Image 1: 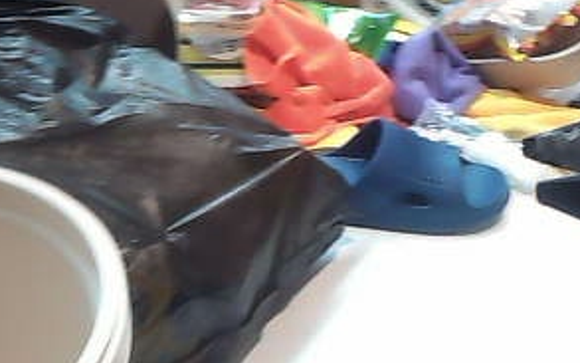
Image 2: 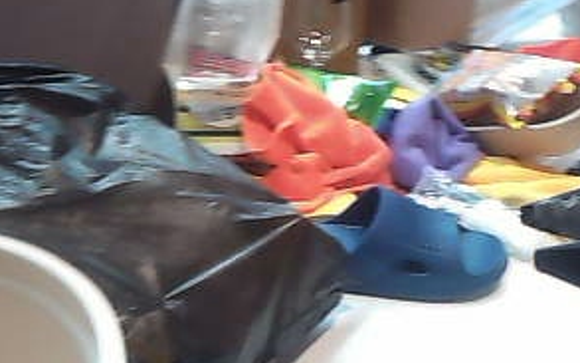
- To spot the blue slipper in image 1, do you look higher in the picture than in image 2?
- yes
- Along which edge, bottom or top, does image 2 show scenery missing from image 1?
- top
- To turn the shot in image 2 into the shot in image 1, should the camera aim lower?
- yes
